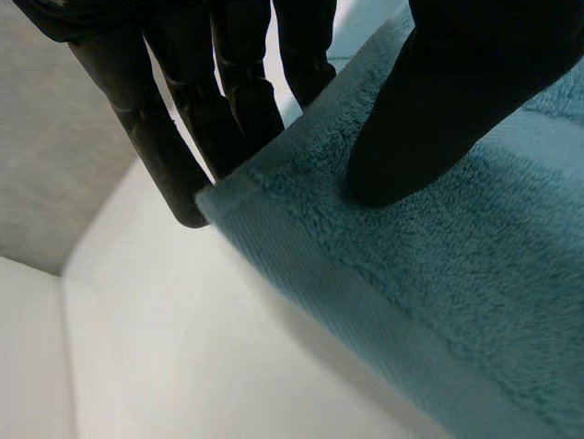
Operator: does the point at (59,194) exceed 100 centimeters in distance from the camera
(Y/N)
Robot: N
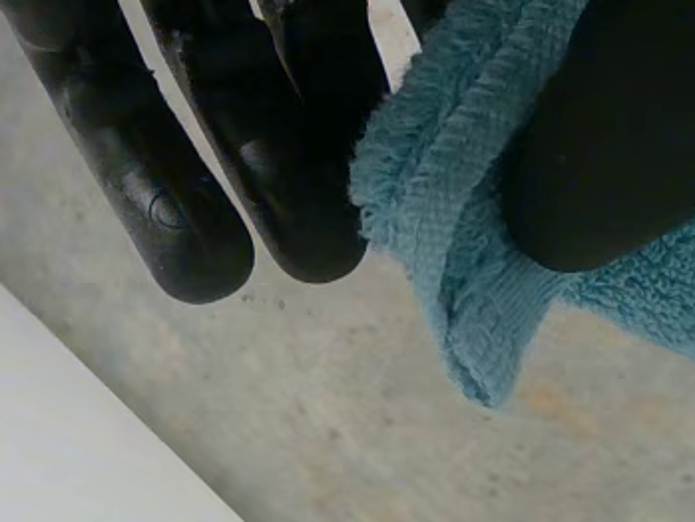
Operator: does the point at (62,501) exceed 29 centimeters in distance from the camera
(Y/N)
Robot: Y
